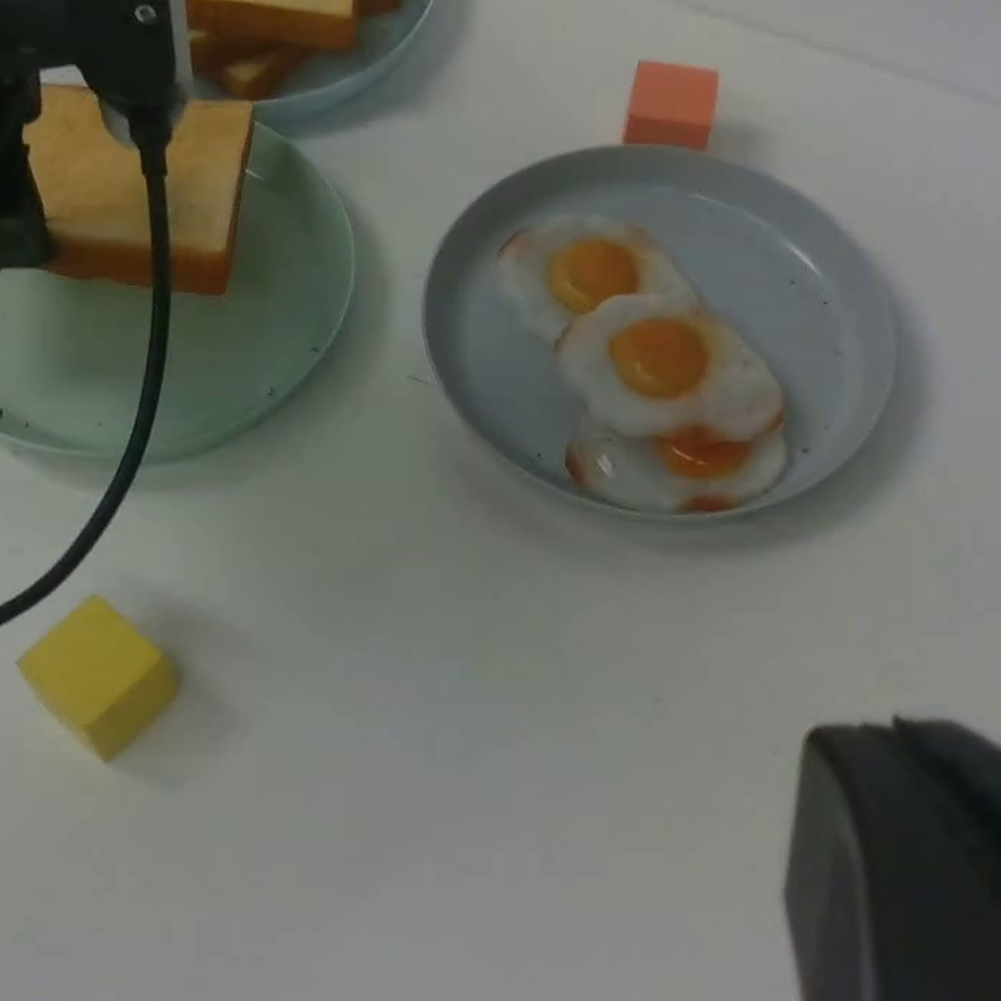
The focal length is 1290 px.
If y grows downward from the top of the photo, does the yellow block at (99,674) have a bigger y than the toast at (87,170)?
Yes
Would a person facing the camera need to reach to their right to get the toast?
Yes
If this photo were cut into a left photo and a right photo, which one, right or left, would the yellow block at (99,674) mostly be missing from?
Right
